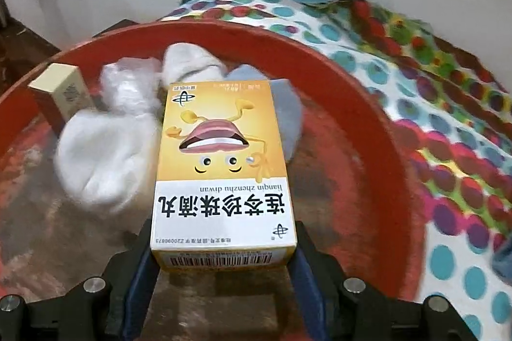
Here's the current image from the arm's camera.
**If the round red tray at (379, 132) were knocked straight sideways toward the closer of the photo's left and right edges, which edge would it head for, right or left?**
right

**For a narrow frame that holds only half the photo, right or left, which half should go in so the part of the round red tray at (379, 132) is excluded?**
left

